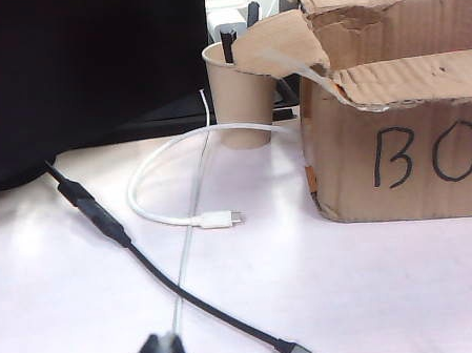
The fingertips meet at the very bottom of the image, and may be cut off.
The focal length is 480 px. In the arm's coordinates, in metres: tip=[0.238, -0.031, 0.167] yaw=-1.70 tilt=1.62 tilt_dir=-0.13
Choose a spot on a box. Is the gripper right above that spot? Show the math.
Box: pixel (419, 100)
Going straight down, the gripper lands: below the picture
Gap right in the picture ≈ 0.116 m
Gap up in the picture ≈ 0.171 m
Picture right, in the arm's axes = (cos(yaw), sin(yaw)) = (cos(-1.70), sin(-1.70)) = (-0.129, -0.992)
Picture up, in the arm's axes = (-sin(yaw), cos(yaw)) = (0.992, -0.129)
Move = gap right × picture right + gap up × picture up = 0.116 × (-0.129, -0.992) + 0.171 × (0.992, -0.129) = (0.155, -0.137) m
Goal = tip + move = (0.238, -0.031) + (0.155, -0.137) = (0.393, -0.168) m
Length of the move = √(0.155² + (-0.137)²) = 0.207 m
Lined up (within 0.02 m)? 0.207 ≥ 0.02, so no
